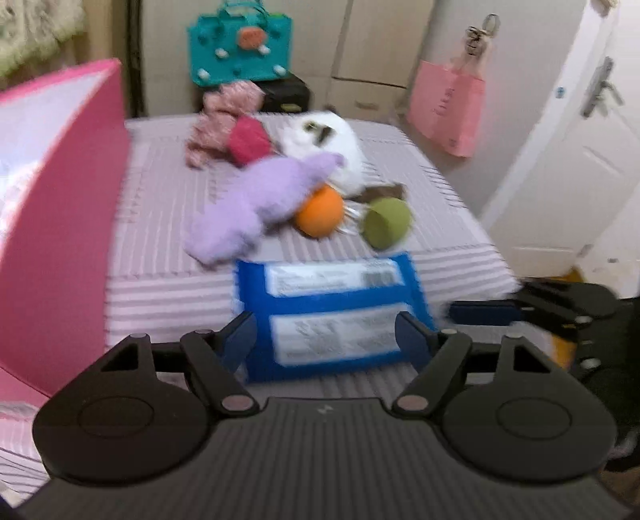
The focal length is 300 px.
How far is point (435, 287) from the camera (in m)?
0.234
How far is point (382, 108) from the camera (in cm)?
118.2
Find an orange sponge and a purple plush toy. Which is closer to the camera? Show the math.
Orange sponge: pixel (321, 213), depth ≈ 22.3 cm
Purple plush toy: pixel (265, 194), depth ≈ 19.4 cm
Depths: 19.4 < 22.3
Answer: purple plush toy
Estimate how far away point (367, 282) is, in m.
0.201
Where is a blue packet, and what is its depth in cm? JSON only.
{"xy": [323, 317], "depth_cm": 18.3}
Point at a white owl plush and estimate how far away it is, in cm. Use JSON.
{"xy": [312, 132], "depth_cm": 23.3}
